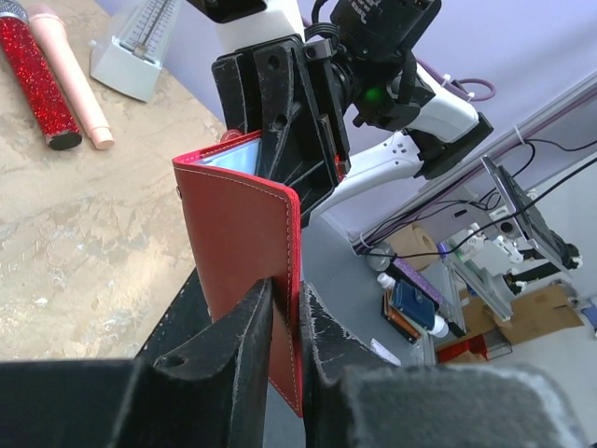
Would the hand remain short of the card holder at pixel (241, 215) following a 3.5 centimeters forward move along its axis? no
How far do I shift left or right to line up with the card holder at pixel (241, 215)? 0.017 meters to the left
